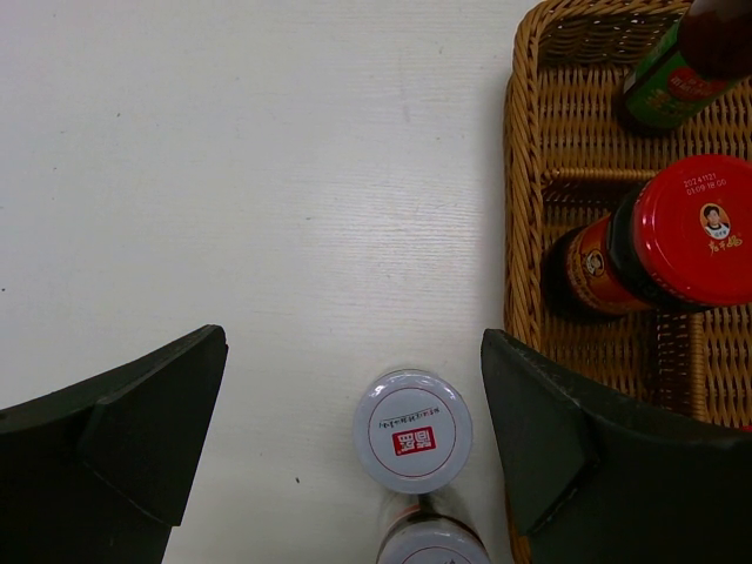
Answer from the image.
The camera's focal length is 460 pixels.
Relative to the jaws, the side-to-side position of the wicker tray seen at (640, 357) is 19.4 cm right.
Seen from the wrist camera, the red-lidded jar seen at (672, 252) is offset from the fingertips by 13.2 cm right.
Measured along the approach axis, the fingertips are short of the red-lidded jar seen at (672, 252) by 5.1 cm.
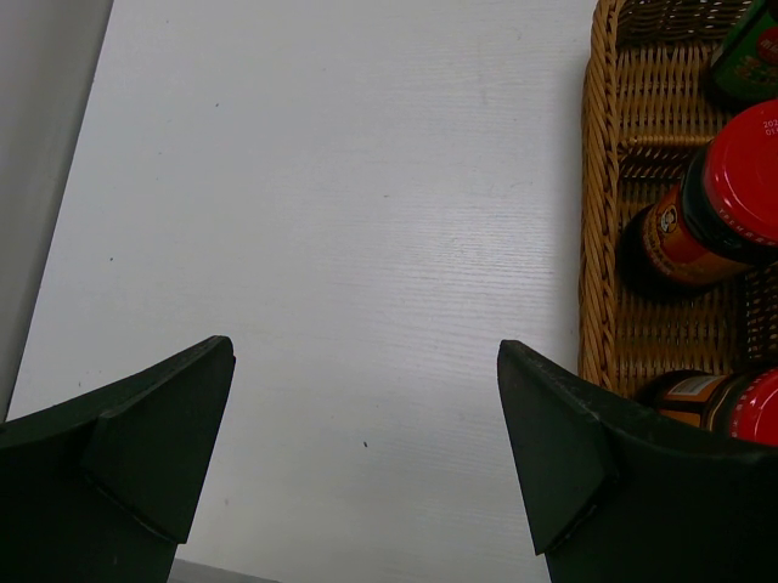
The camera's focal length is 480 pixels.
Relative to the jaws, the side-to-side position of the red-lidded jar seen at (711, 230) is 15.5 cm right.
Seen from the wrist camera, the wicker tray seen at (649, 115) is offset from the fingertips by 20.1 cm right.
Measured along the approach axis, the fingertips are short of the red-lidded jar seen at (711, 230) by 7.8 cm.
